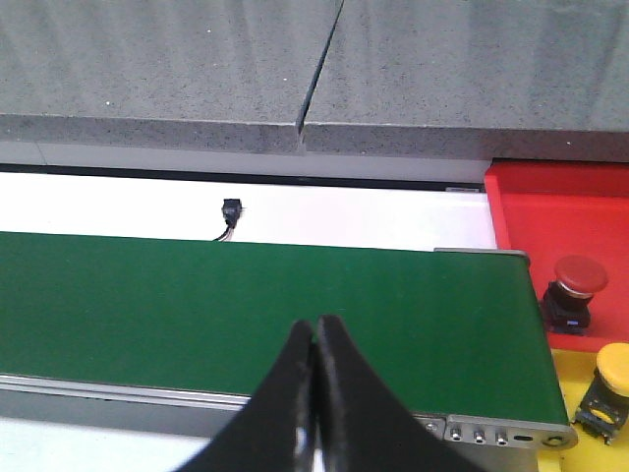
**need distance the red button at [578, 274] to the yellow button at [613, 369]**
8.2 cm

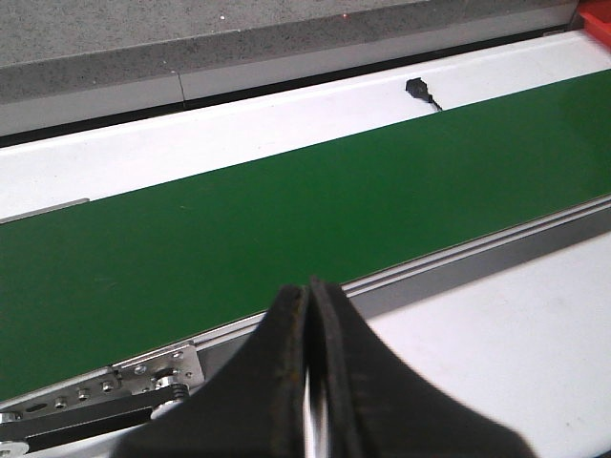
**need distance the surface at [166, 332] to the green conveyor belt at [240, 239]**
8.9 cm

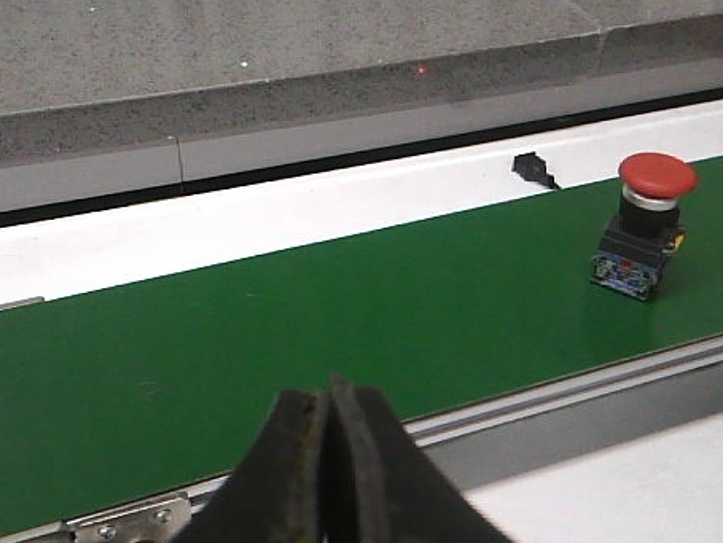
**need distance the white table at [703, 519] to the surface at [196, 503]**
26.5 cm

